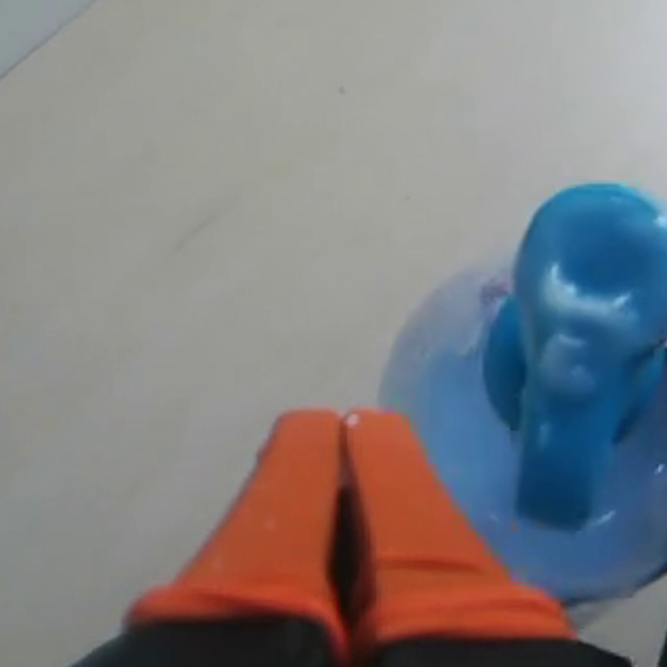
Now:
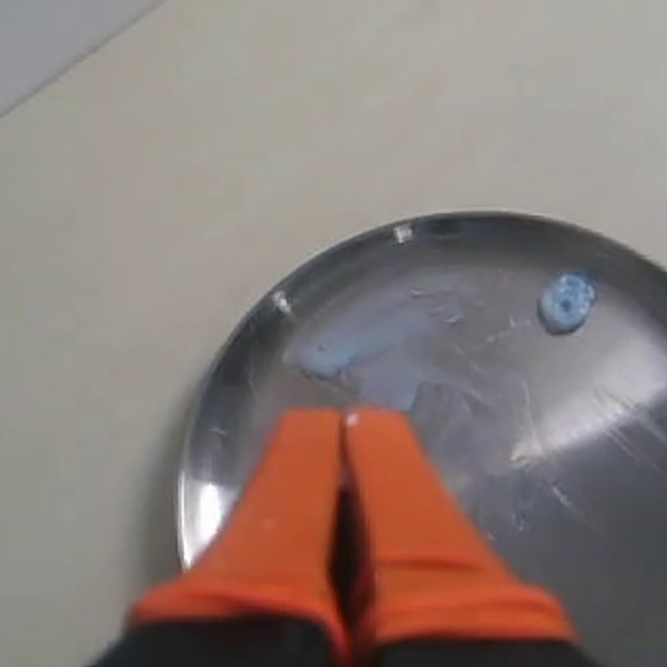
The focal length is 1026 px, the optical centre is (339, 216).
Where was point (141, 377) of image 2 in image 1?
out of view
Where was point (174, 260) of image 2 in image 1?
out of view
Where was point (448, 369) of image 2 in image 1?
out of view
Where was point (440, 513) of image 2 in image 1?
on the gripper
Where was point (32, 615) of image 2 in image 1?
out of view
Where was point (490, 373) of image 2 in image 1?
out of view
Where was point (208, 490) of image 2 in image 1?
out of view
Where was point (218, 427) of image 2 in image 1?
out of view
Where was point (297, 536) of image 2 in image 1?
on the gripper
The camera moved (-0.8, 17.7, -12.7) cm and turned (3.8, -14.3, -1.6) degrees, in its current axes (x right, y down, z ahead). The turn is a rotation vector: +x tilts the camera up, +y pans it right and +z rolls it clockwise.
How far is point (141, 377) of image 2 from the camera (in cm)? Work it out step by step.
Match in image 1: out of view, so can't triangulate
Depth by eye: about 50.2 cm
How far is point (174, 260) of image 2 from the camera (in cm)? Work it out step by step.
Match in image 1: out of view, so can't triangulate
Depth by eye: about 54.1 cm
